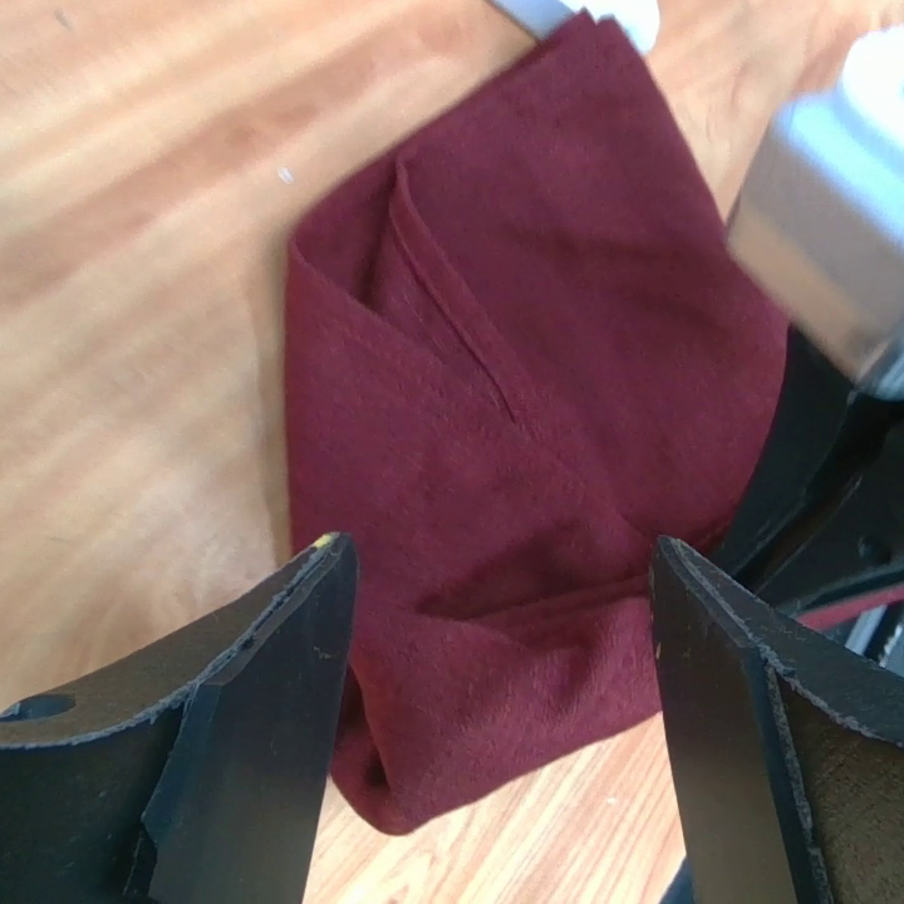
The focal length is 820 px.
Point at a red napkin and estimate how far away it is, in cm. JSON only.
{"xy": [536, 334], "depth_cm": 27.3}
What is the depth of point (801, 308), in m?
0.13
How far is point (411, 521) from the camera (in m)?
0.23
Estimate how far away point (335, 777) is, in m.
0.21
